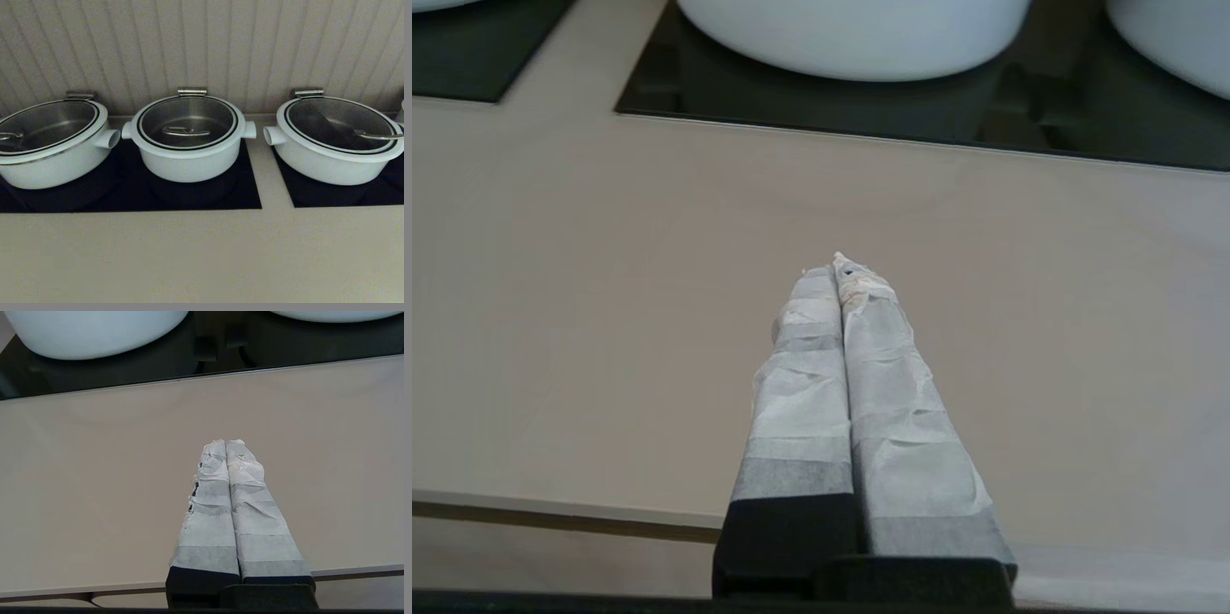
> Which object, the point at (x=543, y=77) or the counter at (x=458, y=299), has more distance to the camera? Use a full sentence.
Of the point at (x=543, y=77) and the counter at (x=458, y=299), the more distant from the viewpoint is the point at (x=543, y=77).
> Is the point at (x=623, y=403) farther from the camera than the point at (x=994, y=208), or is it the other way around? Use a full sentence.
Between the point at (x=623, y=403) and the point at (x=994, y=208), the object deeper in the scene is the point at (x=994, y=208).
> Please give distance of the counter at (x=458, y=299) from the point at (x=559, y=519). Use a full sentence.
The 3D distance between the counter at (x=458, y=299) and the point at (x=559, y=519) comes to 13.2cm.
> Please report the distance between the lens and the point at (x=496, y=579). Use a full sentence.
From where the picture was taken, the point at (x=496, y=579) is about 20.3cm away.
> camera to the point at (x=559, y=519) distance pls
Use a full sentence.
The point at (x=559, y=519) sits 21.3cm from the camera.
> what's the real distance the point at (x=496, y=579) to the point at (x=994, y=208)
Use a full sentence.
Going straight from the point at (x=496, y=579) to the point at (x=994, y=208) covers 31.4cm.
> What depth would a depth sensor at the camera report for the point at (x=438, y=245)? Use a full sentence.
From the look of it, the point at (x=438, y=245) is 28.9cm from the camera.
> How far away from the viewer does the point at (x=459, y=228) sit? Use a full sentence.
Along the camera's viewing axis, the point at (x=459, y=228) is 29.8cm out.
